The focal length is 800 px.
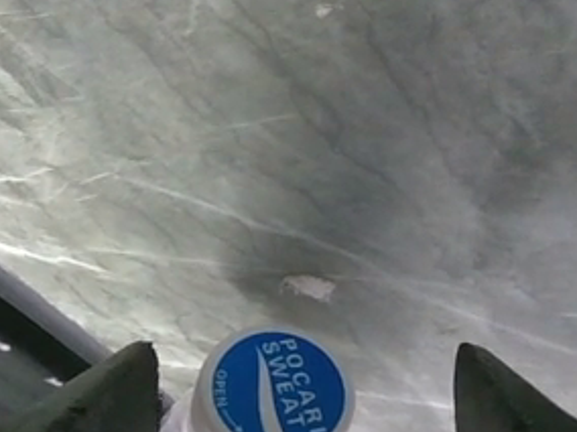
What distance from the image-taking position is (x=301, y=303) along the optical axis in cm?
16.9

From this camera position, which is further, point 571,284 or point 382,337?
point 382,337

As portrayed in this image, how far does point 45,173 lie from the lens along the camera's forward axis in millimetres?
153

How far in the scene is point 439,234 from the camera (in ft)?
0.455

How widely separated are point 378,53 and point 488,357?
0.054 m

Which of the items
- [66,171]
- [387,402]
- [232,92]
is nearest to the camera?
[232,92]

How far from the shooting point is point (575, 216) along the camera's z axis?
0.126 meters

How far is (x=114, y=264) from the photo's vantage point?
17.5 cm

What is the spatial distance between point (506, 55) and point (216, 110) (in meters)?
0.046

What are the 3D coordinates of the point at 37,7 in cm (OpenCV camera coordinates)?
(-3.6, -3.0, 12.0)

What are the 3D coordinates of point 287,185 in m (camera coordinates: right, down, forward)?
(0.000, -0.005, 0.138)

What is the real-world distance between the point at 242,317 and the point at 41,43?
7.8cm

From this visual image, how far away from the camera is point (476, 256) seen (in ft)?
0.463

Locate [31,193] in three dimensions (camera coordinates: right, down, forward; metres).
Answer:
(-0.050, -0.004, 0.161)

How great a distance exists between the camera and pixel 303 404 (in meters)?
0.143

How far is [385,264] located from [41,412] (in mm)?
69

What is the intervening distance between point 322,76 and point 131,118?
36 mm

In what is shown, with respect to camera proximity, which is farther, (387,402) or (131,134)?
(387,402)

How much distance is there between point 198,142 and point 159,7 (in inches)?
1.08

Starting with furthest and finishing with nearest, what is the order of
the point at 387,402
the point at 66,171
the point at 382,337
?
the point at 387,402, the point at 382,337, the point at 66,171

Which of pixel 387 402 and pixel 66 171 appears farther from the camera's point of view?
pixel 387 402

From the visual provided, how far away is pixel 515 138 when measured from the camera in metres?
0.116

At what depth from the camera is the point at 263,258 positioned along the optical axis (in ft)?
0.521
